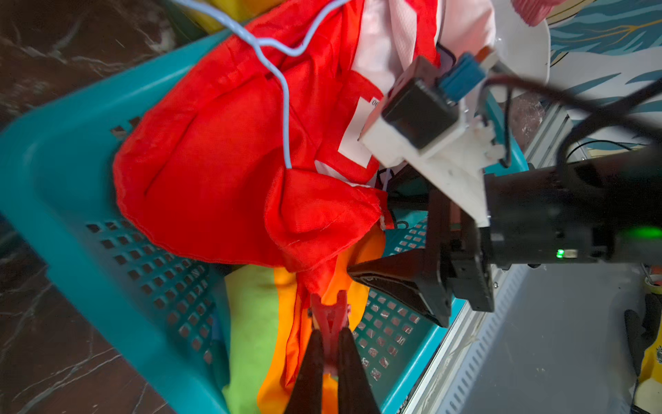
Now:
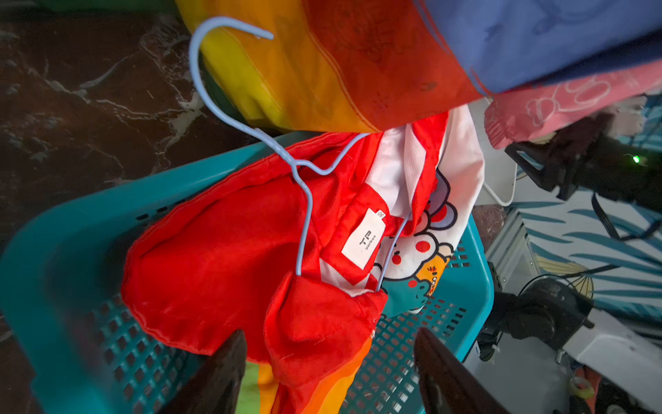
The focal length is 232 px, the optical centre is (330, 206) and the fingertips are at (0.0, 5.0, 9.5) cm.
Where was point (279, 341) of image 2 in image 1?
[282, 231]
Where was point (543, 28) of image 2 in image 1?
out of view
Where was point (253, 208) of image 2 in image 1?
[235, 117]
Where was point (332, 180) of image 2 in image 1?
[307, 64]
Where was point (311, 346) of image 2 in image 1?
[317, 233]
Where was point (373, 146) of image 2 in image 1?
[353, 24]
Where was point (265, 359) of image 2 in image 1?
[278, 262]
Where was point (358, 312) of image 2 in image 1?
[360, 198]
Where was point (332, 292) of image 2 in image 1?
[329, 181]
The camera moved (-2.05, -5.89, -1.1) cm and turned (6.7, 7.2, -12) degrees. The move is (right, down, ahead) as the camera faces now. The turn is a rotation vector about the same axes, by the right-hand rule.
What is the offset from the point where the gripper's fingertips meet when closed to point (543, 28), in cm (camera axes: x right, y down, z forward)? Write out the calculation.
Same point in image 1: out of view, so can't triangulate
Depth by eye ≈ 8.0 cm
Right of the camera ≈ 7.4 cm
Down from the camera ≈ -5.8 cm
Offset = (right, down, depth) - fingertips = (7.4, -5.8, 8.0) - (0.0, 5.0, 9.5) = (7.4, -10.8, -1.5) cm
Between the fingers? no
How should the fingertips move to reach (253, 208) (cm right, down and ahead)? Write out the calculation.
Same point in image 1: (235, 117)
Lens distortion: small
With the camera's turn undone = (235, 117) rotated by (-6.7, -7.2, 12) degrees = (223, 122)
Disparity in y = 122 - 208 = -86 px
Pixels from centre = 122 - 206 = -84 px
Depth = (focal length × move down - pixels from centre × move ahead) / disparity = (232 × (-5.89) - (-84) × (-1.1)) / (-86) = (-1366.48 - 92.4) / (-86) = -1458.88 / (-86) = 17.0 cm
Right of the camera = (x - centre x) × depth / focal length = (253 - 330) × 17.0 / 232 = -5.6 cm
Down from the camera = (y - centre y) × depth / focal length = (208 - 206) × 17.0 / 232 = 0.1 cm
Offset = (right, down, depth) - fingertips = (-5.6, 0.1, 17.0) - (0.0, 5.0, 9.5) = (-5.6, -4.9, 7.5) cm
Between the fingers? no
